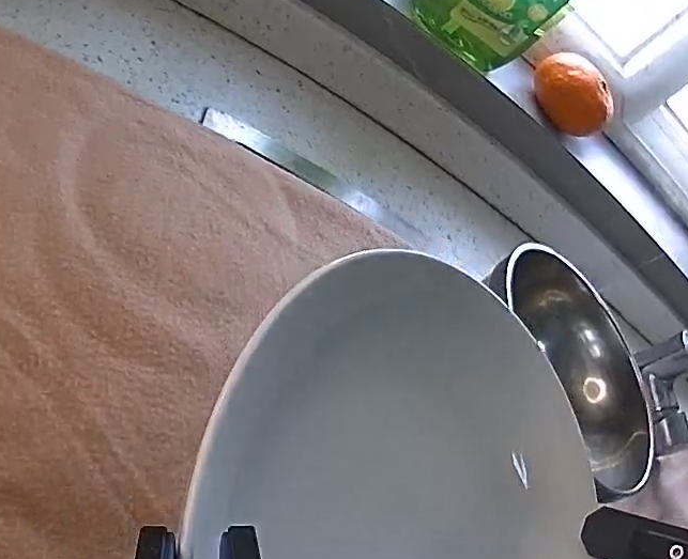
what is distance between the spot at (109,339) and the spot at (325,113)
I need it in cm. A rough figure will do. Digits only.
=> 29
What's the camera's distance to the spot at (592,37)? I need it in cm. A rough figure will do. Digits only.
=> 59
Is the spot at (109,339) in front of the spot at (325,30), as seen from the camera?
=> Yes.
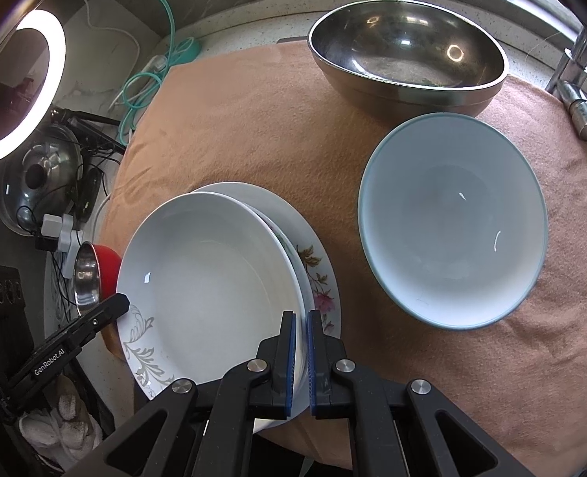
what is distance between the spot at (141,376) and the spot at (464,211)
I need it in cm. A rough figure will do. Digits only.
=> 27
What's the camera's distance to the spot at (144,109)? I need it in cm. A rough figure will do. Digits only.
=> 40
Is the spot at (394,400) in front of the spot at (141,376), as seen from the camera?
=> Yes.
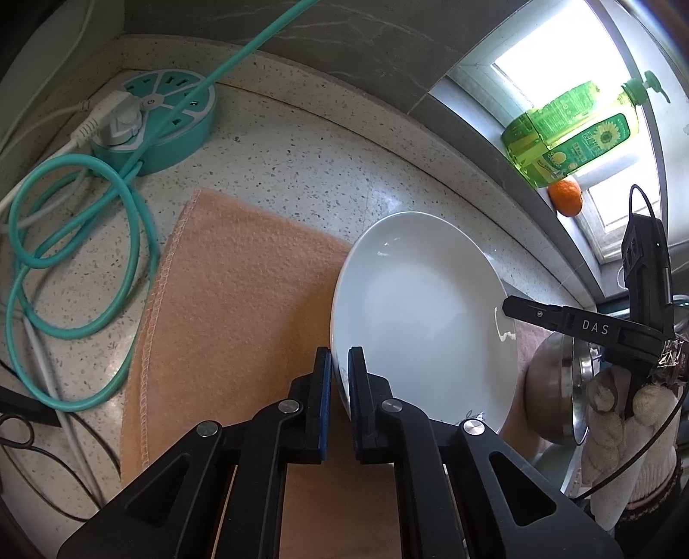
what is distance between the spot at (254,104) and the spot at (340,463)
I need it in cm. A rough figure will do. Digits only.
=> 31
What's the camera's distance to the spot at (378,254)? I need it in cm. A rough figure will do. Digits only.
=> 16
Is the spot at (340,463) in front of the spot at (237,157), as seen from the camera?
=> Yes.
